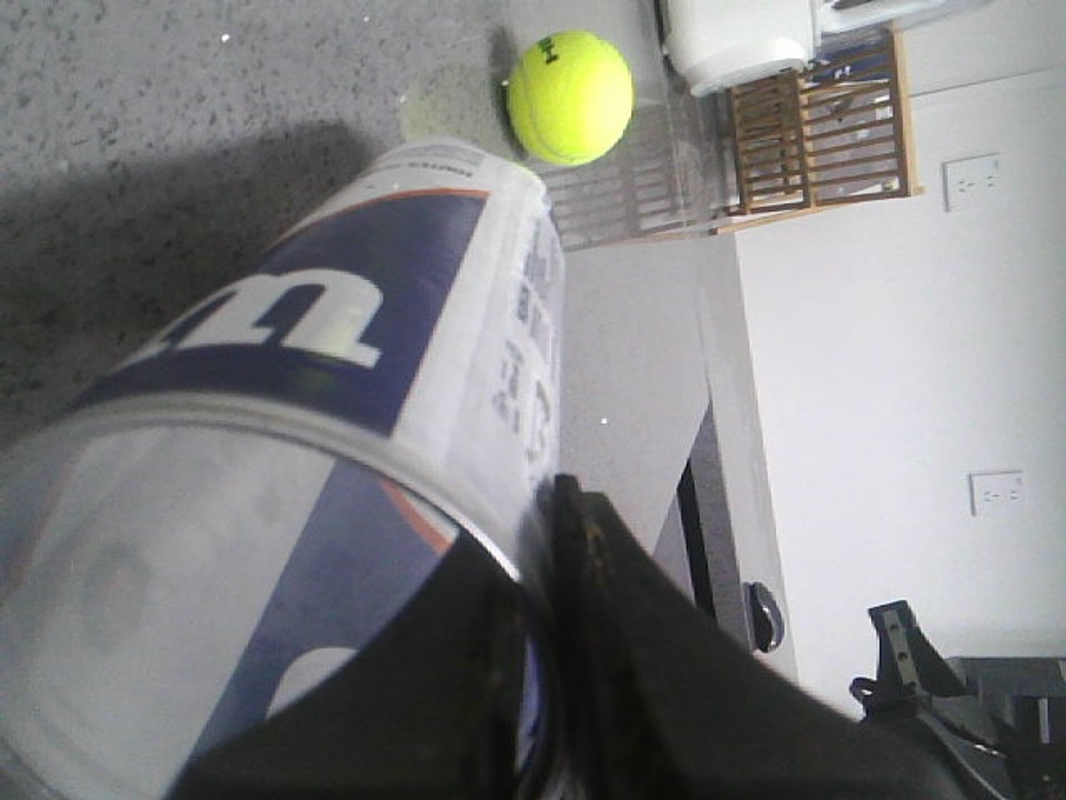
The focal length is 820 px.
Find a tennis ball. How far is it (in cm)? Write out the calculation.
Pixel: (572, 82)
Edge pixels: (513, 69), (625, 125)
Apparent span = √((625 − 513)² + (125 − 69)²) = 125 px
Actual span ≈ 5.9 cm
Distance = focal length × actual span ÷ apparent span = 820 × 5.9 ÷ 125 = 38.7 cm
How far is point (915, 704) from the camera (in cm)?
39.1
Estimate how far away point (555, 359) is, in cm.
16.0
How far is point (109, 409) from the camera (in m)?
0.086
